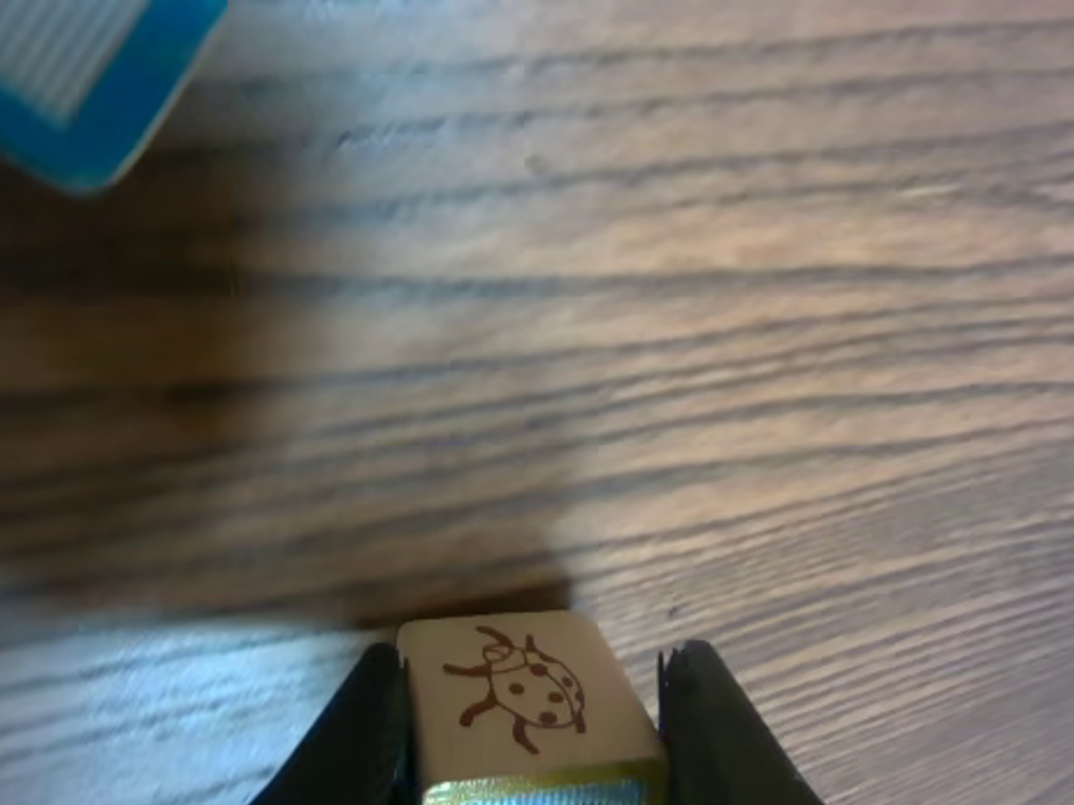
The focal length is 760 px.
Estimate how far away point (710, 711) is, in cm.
7.5
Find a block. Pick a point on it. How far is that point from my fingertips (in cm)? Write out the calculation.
Where the fingertips would meet: pixel (520, 686), depth ≈ 9.5 cm
Block: pixel (541, 764), depth ≈ 8.0 cm
Forward = object depth − fingertip depth = 8.0 − 9.5 = -1.5 cm
Right of the fingertips ≈ 0.2 cm
Down from the fingertips ≈ 0.3 cm
Total distance = √(forward² + right² + down²) = √((-1.5)² + 0.2² + 0.3²) = 1.5 cm
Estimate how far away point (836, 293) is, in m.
0.12
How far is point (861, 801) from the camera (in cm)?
17.7
